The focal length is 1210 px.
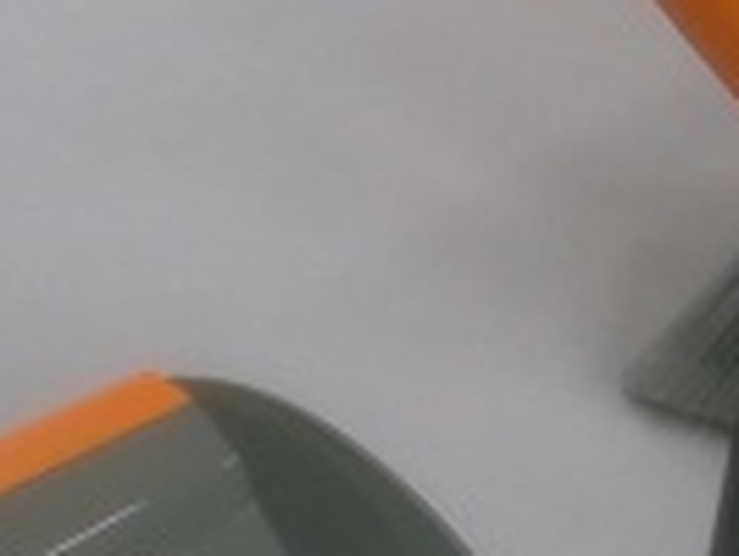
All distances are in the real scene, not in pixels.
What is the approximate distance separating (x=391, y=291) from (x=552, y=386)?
0.042 m

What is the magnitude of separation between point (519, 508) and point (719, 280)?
88 mm

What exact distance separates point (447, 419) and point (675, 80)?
6.70 inches

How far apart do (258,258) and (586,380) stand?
0.078 m

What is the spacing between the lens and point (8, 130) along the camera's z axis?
312 millimetres

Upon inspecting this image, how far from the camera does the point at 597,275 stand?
312 mm

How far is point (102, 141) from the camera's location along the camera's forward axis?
1.034 feet

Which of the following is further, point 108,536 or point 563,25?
point 563,25

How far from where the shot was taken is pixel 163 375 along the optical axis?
0.820ft

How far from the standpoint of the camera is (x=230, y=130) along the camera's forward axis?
13.00 inches

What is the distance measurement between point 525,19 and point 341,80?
0.077 m

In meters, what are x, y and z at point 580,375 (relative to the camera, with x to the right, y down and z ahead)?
(0.044, 0.021, 0.283)

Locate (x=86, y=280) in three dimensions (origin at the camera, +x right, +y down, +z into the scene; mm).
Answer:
(-65, 0, 274)

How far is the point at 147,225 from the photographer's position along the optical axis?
0.293 meters

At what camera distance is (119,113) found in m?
0.327

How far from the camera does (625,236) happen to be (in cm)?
32.6

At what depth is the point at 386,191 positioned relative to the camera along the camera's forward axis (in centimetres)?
32.2

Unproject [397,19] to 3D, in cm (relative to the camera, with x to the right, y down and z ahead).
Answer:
(0.7, -8.1, 39.4)

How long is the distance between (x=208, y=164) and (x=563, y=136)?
102mm
